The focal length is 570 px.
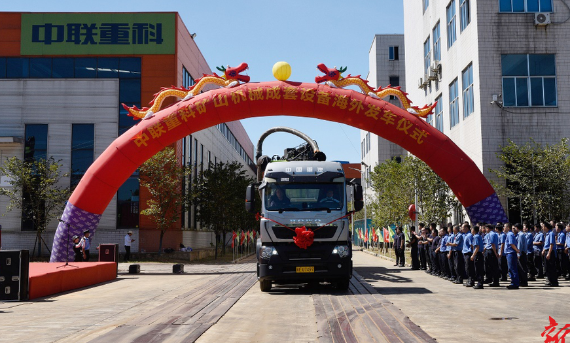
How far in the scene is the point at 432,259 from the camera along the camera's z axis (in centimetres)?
2118

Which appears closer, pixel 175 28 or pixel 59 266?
pixel 59 266

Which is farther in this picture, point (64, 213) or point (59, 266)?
point (64, 213)

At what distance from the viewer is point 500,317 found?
1035cm

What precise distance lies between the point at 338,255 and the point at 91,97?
26679 mm

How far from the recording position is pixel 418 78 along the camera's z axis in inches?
1593

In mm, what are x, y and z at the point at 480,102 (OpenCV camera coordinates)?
(9113, -3241, 26602)

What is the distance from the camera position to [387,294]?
579 inches

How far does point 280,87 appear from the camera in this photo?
2227cm

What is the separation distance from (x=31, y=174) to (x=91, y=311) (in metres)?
24.9

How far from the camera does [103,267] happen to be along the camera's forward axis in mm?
19909

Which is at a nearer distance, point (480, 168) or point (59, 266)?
point (59, 266)

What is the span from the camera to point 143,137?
22.2m

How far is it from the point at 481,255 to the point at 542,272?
162 inches

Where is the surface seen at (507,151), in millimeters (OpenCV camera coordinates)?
(9613, -876, 24582)

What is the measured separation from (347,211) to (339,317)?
5225 mm

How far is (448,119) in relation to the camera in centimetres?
3318

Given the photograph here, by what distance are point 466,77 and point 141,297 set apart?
21087mm

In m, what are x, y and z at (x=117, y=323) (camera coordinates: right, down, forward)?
(-2.95, 2.69, 10.12)

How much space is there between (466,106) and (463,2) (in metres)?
5.36

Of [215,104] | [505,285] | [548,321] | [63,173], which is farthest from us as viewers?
[63,173]

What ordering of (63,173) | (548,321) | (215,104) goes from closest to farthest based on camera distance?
(548,321) → (215,104) → (63,173)

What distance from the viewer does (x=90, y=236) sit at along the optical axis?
74.8ft
